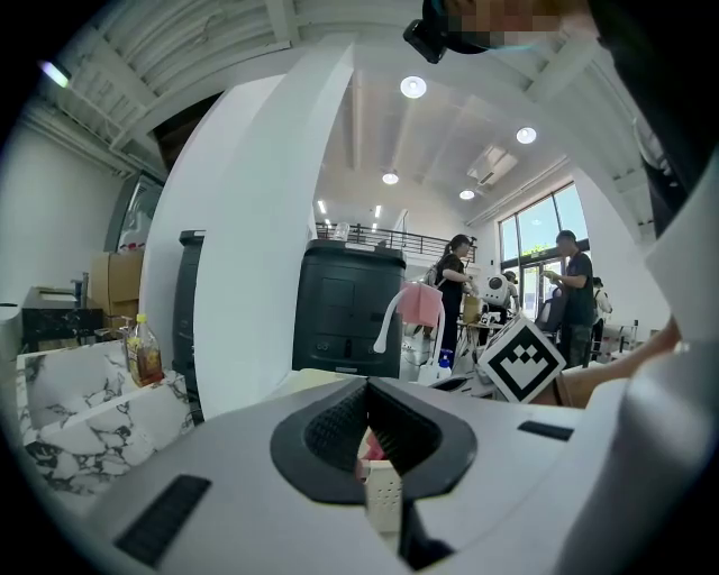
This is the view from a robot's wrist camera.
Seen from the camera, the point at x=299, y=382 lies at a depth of 0.41 meters.
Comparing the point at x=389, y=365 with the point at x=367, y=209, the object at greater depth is the point at x=367, y=209.
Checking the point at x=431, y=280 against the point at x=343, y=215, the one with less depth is the point at x=431, y=280.
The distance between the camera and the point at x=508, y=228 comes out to 4.41 meters.
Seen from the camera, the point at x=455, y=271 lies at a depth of 1.63 meters.
